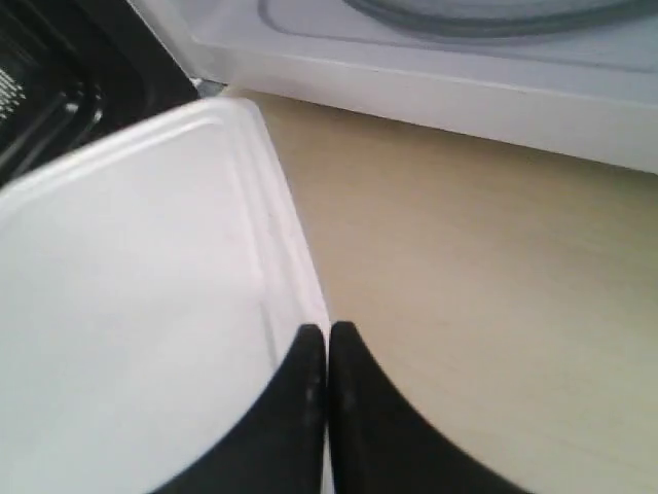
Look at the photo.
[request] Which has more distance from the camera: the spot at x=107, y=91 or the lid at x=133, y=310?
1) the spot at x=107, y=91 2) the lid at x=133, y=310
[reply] 1)
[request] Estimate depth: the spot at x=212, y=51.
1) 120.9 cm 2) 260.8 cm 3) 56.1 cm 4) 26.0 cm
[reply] 4)
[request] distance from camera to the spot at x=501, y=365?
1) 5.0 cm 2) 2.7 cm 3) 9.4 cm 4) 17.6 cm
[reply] 4)
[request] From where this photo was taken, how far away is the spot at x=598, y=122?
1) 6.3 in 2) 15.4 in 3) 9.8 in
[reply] 1)
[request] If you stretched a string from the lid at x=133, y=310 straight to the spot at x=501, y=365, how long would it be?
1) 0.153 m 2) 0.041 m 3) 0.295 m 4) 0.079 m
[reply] 1)
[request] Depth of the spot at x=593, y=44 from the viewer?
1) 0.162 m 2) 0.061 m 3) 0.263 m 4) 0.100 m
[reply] 1)
